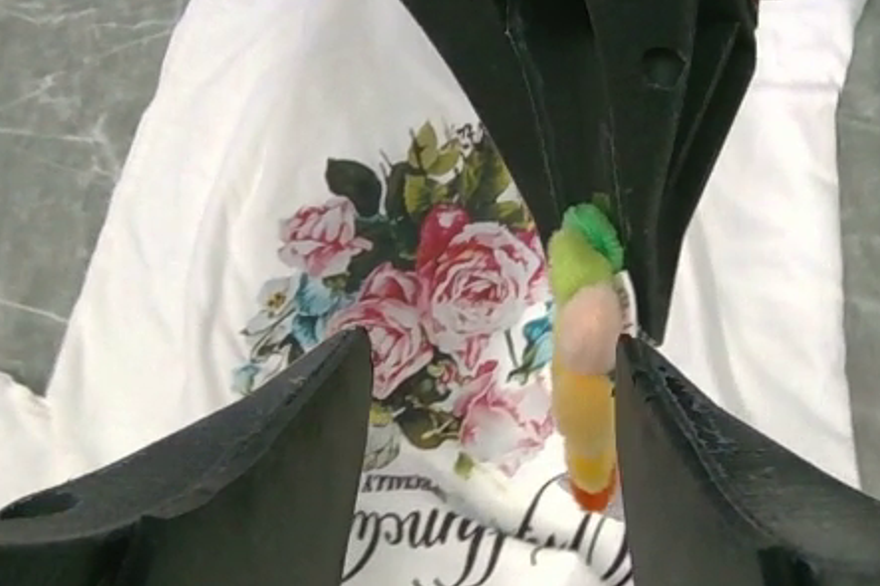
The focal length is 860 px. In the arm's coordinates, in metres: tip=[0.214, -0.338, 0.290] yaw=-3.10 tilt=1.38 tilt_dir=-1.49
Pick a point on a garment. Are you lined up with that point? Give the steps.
Garment: pixel (314, 217)
Spot straight below the gripper: (633, 574)
Gap right in the image ≈ -0.175 m
Gap up in the image ≈ 0.196 m
Image right, in the arm's axes = (cos(yaw), sin(yaw)) = (cos(-3.10), sin(-3.10)) = (-0.999, -0.042)
Image up, in the arm's axes = (-sin(yaw), cos(yaw)) = (0.042, -0.999)
Move = gap right × image right + gap up × image up = -0.175 × (-0.999, -0.042) + 0.196 × (0.042, -0.999) = (0.183, -0.188) m
Target = tip + move = (0.214, -0.338) + (0.183, -0.188) = (0.397, -0.526) m
Distance to move = √(0.183² + (-0.188)²) = 0.262 m
Lined up (within 0.02 m)? 0.262 ≥ 0.02, so no
